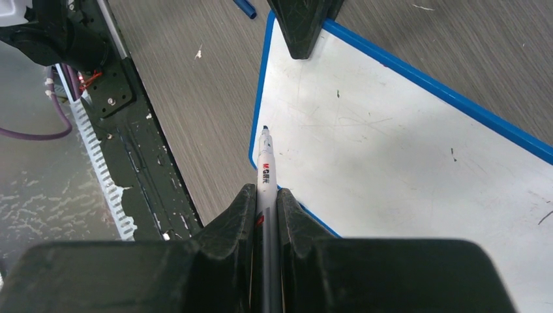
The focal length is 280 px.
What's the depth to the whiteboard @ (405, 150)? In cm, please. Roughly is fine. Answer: It's about 19 centimetres away.
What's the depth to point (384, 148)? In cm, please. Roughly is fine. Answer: It's about 20 centimetres away.
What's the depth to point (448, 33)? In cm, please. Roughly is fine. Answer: It's about 32 centimetres away.
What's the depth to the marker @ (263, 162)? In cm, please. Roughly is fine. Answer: It's about 15 centimetres away.
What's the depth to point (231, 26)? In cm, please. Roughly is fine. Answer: It's about 39 centimetres away.
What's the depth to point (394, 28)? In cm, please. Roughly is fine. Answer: It's about 34 centimetres away.
